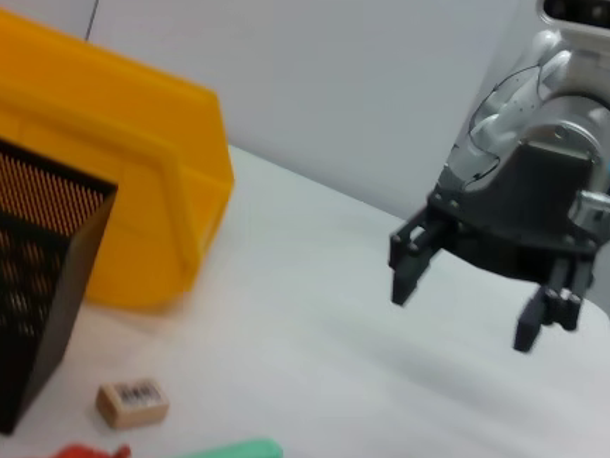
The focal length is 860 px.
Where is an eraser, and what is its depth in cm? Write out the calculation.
Pixel: (131, 402)
Edge pixels: (96, 408), (166, 400)
Span in the image = sqrt((166 - 96)^2 + (408 - 400)^2) = 70 px
True span ≈ 3.6 cm
Distance from the camera = focal length * true span / span in the image = 860 * 3.6 / 70 = 44.2 cm
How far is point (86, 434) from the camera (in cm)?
42.7
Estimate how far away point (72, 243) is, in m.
0.375
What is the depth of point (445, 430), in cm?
54.1
